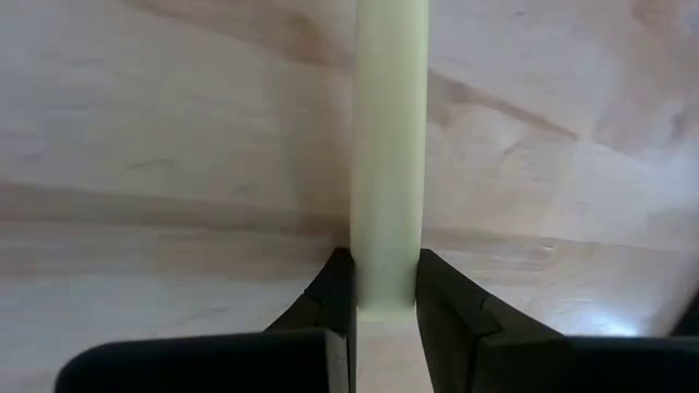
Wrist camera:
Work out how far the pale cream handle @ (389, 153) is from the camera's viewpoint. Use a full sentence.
In this image, the depth of the pale cream handle @ (389, 153) is roughly 8.1 cm.

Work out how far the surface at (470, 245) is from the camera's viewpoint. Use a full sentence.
In this image, the depth of the surface at (470, 245) is roughly 12.6 cm.

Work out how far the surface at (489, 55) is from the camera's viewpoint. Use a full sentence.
In this image, the depth of the surface at (489, 55) is roughly 10.0 cm.

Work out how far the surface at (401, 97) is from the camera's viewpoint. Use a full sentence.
In this image, the depth of the surface at (401, 97) is roughly 7.9 cm.

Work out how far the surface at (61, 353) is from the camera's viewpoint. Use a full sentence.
In this image, the depth of the surface at (61, 353) is roughly 7.2 cm.

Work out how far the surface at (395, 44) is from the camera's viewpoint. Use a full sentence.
In this image, the depth of the surface at (395, 44) is roughly 7.7 cm.

